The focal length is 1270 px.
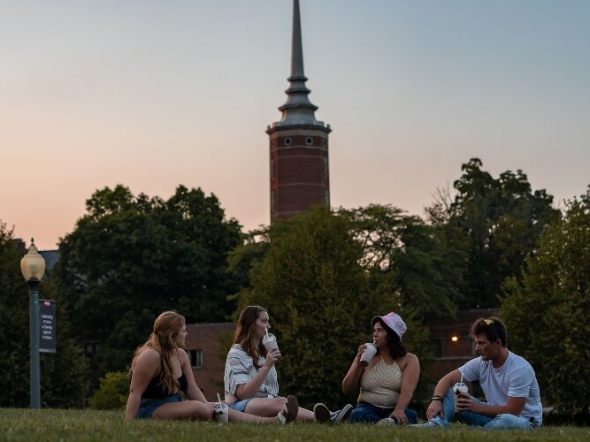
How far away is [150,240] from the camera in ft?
252

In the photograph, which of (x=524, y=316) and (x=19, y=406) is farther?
(x=524, y=316)

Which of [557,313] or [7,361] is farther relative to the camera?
[557,313]

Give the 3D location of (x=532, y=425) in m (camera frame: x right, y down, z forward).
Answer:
(2.68, 2.31, 14.34)

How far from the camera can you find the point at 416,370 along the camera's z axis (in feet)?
48.5

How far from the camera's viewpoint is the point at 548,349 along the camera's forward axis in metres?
49.5

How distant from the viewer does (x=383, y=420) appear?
14.3 meters

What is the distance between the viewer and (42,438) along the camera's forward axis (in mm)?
11082

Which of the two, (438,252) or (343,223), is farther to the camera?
(438,252)

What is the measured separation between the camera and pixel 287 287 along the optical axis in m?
53.3

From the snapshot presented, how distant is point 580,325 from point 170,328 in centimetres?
3717

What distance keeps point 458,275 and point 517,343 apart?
2429cm

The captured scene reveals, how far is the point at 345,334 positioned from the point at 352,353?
2.69ft

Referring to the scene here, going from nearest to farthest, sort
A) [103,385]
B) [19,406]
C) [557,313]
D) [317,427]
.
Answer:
[317,427]
[19,406]
[557,313]
[103,385]

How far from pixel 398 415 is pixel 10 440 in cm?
522

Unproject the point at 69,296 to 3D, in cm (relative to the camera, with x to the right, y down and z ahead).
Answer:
(-1386, 465, 7805)

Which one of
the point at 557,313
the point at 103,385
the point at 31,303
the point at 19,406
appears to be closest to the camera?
the point at 31,303

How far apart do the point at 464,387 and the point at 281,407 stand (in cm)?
210

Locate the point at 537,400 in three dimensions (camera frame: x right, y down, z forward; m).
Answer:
(2.74, 2.03, 14.39)

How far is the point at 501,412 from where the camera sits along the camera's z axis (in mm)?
14020

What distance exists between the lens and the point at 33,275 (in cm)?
2563

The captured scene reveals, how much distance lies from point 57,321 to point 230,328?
29.1m

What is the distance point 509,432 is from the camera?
12.5 m
